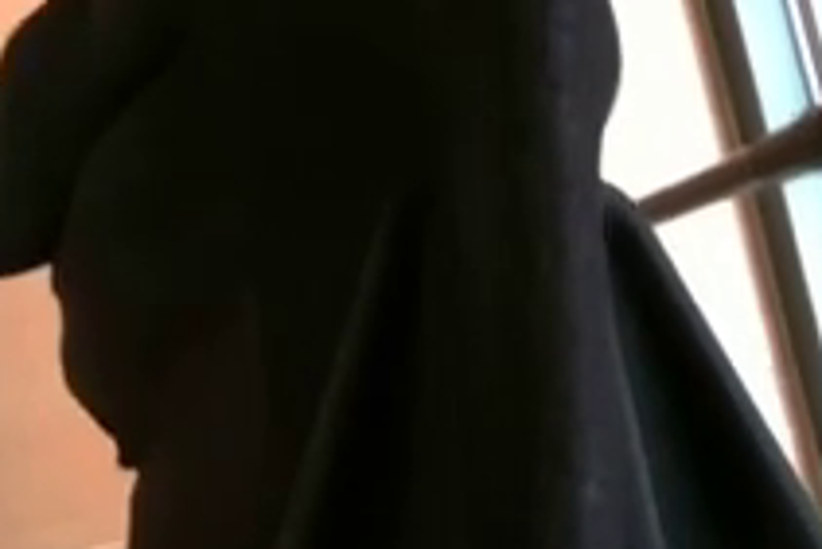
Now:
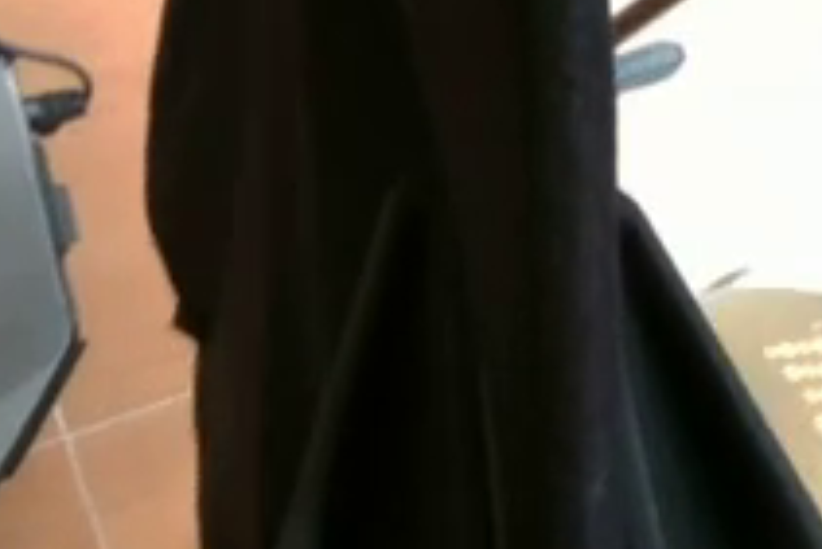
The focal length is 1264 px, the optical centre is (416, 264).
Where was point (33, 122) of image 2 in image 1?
out of view
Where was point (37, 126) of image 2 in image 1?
out of view
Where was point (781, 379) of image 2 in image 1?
out of view
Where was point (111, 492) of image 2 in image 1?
out of view
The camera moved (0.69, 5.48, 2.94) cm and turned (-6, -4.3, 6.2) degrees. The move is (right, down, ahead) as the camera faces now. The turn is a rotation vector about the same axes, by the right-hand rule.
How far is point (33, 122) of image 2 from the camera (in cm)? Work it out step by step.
Match in image 1: out of view, so can't triangulate
Estimated depth ≈ 100.9 cm
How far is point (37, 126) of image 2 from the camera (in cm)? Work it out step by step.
Match in image 1: out of view, so can't triangulate
Estimated depth ≈ 101.4 cm
